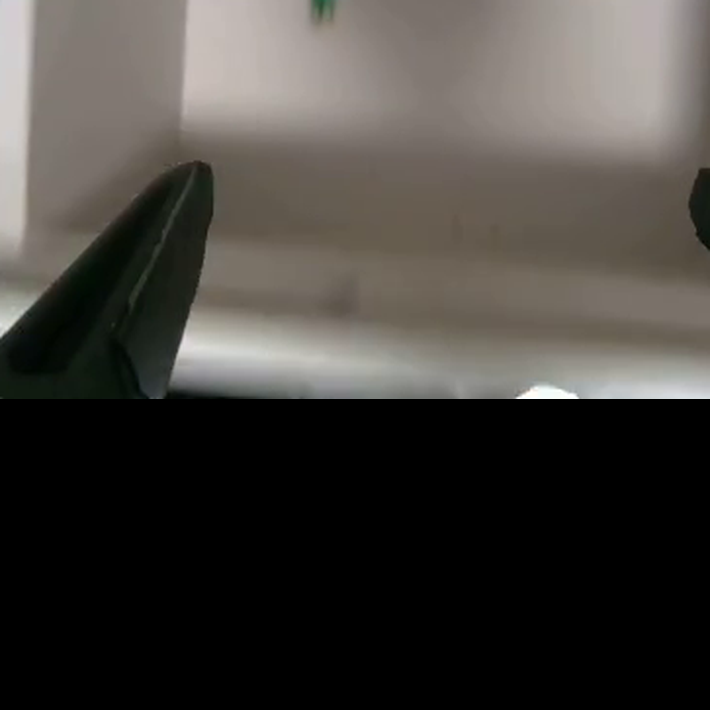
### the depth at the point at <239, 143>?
43.5 cm.

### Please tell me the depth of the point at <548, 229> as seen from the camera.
40.3 cm.

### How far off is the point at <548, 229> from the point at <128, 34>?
27.8 cm.

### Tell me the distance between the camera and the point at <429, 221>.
41.5 cm.

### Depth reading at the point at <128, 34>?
37.5 cm.

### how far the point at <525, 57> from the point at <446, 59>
5.1 cm.

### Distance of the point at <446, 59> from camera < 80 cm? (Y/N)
Y.

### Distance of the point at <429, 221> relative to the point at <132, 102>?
19.4 cm.

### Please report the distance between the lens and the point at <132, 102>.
38.5 cm.

